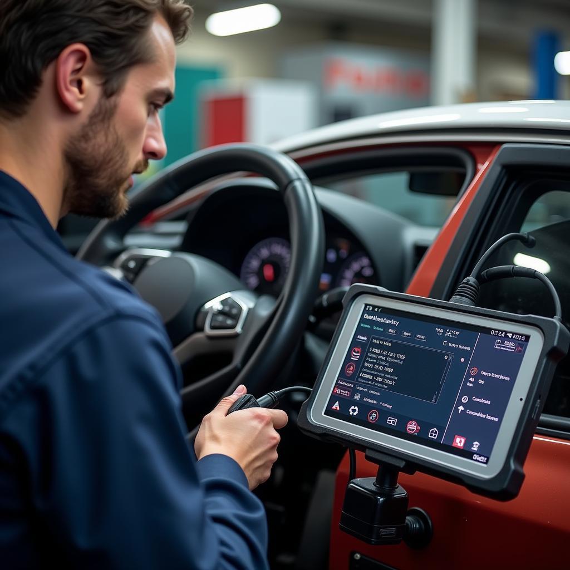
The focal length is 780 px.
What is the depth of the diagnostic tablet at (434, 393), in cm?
97.8
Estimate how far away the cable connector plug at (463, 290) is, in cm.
107.3
